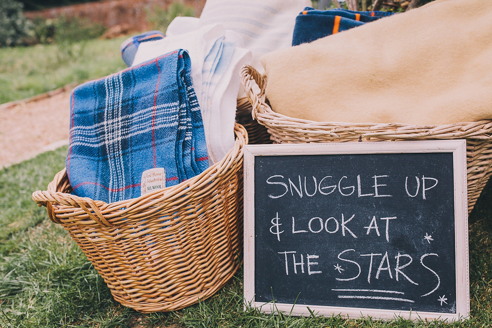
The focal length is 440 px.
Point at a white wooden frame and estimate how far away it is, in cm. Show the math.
Position in the image: (364, 149)
Opposite edges: (245, 221), (467, 226)
Apparent span = √((467 - 245)² + (226 - 221)²) = 222 px
True span ≈ 44.1 cm
Distance = focal length · true span / apparent span = 440 · 44.1 / 222 = 87.4 cm
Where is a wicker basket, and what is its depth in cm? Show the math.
Position in the image: (160, 234)
Opposite edges: (77, 242), (241, 226)
Apparent span = √((241 - 77)² + (242 - 226)²) = 165 px
True span ≈ 35.4 cm
Distance = focal length · true span / apparent span = 440 · 35.4 / 165 = 94.4 cm
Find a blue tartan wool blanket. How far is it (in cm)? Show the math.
Position in the image: (135, 128)
Opposite edges: (72, 185), (190, 80)
Apparent span = √((190 - 72)² + (185 - 80)²) = 158 px
True span ≈ 36.9 cm
Distance = focal length · true span / apparent span = 440 · 36.9 / 158 = 102.8 cm
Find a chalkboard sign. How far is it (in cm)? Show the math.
Position in the image: (356, 229)
Opposite edges: (244, 223), (467, 235)
Apparent span = √((467 - 244)² + (235 - 223)²) = 223 px
True span ≈ 45.2 cm
Distance = focal length · true span / apparent span = 440 · 45.2 / 223 = 89.2 cm
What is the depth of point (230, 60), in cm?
115.8
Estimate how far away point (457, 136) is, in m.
0.854
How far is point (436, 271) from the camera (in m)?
0.870
